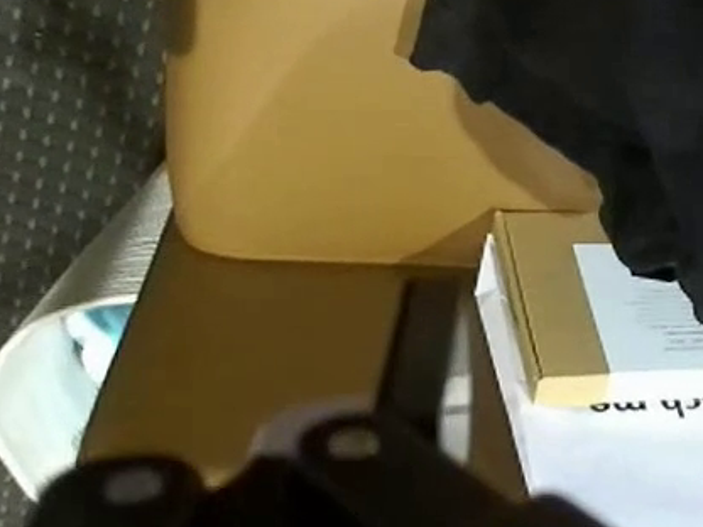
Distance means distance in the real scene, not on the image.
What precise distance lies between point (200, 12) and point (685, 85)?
15.13 inches

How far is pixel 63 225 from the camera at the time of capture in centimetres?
153.0

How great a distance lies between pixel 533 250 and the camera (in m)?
0.911

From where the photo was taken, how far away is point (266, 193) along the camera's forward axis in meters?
0.959

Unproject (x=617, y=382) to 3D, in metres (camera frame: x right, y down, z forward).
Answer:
(0.179, 0.081, 0.826)

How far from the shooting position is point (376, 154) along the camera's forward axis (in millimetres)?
924

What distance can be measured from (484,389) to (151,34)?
679 mm

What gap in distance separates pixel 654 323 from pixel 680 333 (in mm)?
19

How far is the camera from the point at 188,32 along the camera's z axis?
2.980 ft

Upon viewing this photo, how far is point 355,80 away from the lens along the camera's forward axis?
890 millimetres

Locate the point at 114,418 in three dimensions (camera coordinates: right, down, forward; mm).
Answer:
(-149, 99, 850)

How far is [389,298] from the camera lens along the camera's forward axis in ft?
3.178

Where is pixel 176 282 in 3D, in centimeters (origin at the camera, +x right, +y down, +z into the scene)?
(-12.7, 1.4, 97.3)

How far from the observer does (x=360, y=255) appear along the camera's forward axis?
0.992m

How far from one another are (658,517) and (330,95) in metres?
0.373

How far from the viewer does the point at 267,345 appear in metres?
0.912
